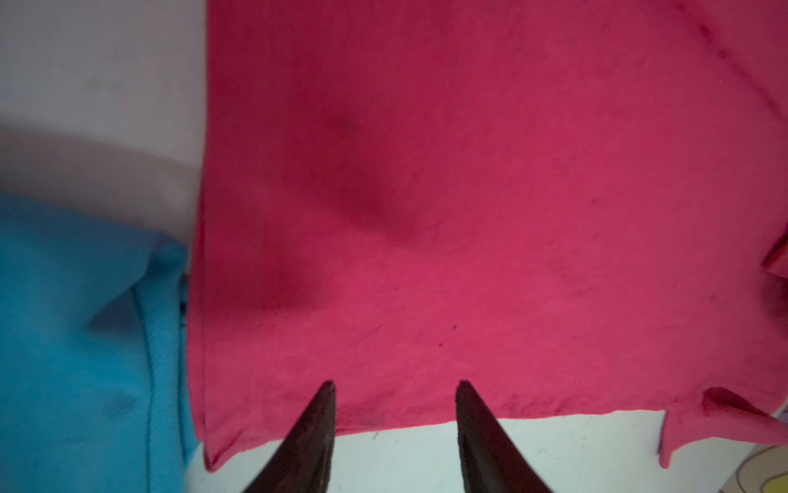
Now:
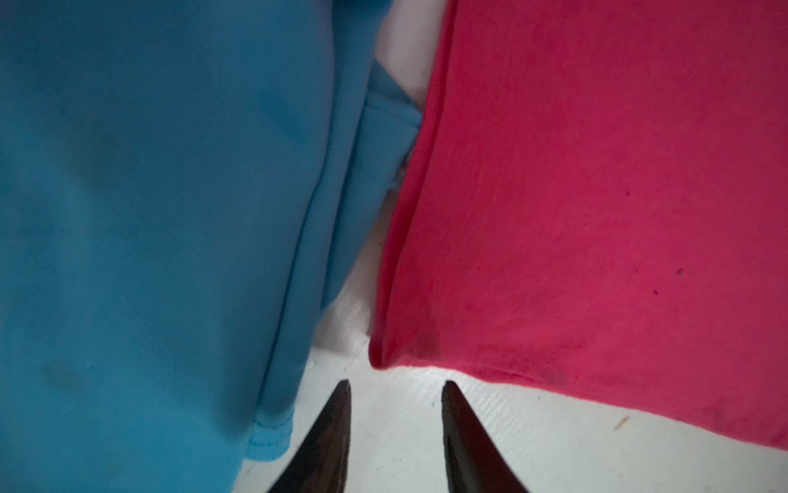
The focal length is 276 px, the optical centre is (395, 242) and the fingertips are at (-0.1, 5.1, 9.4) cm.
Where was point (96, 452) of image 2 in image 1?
out of view
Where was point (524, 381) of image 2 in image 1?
[349, 431]
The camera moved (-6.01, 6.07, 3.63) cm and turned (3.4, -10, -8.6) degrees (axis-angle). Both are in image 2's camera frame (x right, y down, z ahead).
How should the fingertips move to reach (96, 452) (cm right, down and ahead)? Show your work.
Same point in image 1: out of view, so can't triangulate
Estimated depth ≈ 8.8 cm
Right of the camera ≈ -9.5 cm
Down from the camera ≈ 6.3 cm
Offset = (right, down, depth) - fingertips = (-9.5, 6.3, 8.8) - (-0.1, 5.1, 9.4) = (-9.4, 1.2, -0.6) cm
Between the fingers? no
